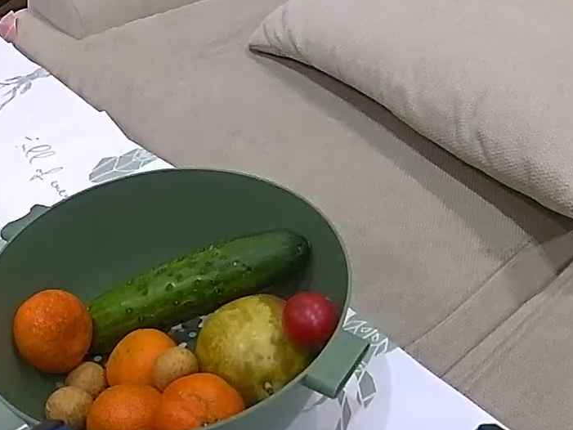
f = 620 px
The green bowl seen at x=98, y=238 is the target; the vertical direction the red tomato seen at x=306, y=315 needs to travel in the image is up.
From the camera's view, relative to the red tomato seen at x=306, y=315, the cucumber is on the left.
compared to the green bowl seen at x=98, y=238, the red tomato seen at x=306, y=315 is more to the right in this shot.
